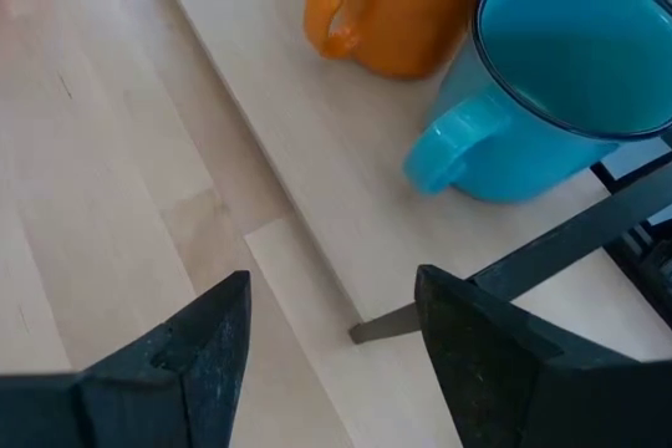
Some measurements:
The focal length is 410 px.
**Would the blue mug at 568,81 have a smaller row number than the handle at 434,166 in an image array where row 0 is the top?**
Yes.

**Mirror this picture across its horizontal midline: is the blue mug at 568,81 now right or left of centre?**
Right.

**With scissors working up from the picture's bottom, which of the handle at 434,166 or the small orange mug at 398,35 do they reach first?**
The handle.

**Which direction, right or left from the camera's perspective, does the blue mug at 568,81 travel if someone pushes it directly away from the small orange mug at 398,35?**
Right.

